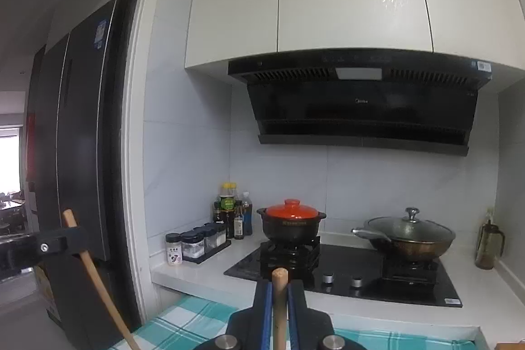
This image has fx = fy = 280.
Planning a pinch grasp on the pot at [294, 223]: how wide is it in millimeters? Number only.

213

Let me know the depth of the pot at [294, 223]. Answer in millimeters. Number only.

913

